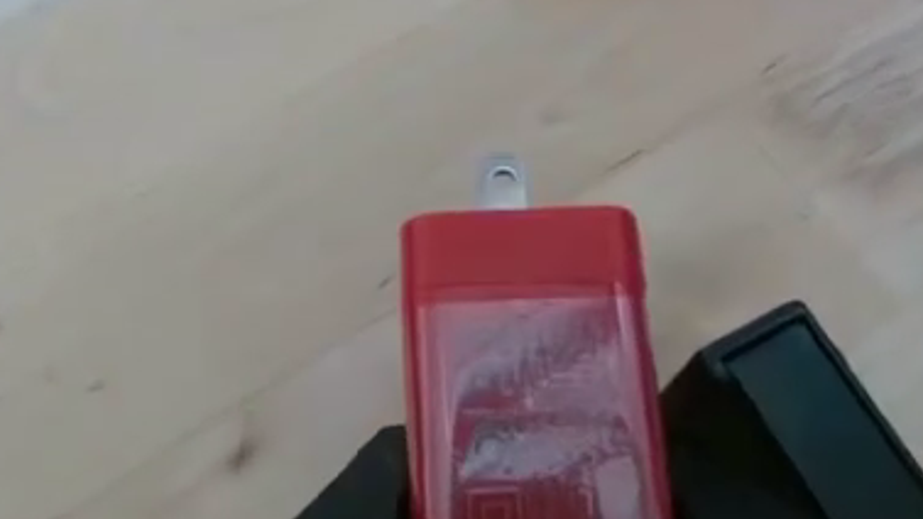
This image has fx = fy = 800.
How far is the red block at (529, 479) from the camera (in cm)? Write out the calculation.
Actual size ≈ 2.6 cm
Endpoints: (409, 485), (668, 474)
Apparent size = √((668 − 409)² + (485 − 474)²) = 259 px
Depth = focal length × actual size ÷ apparent size = 800 × 2.6 ÷ 259 = 8.0 cm
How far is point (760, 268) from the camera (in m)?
0.13
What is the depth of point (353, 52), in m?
0.15
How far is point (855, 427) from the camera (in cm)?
9.1
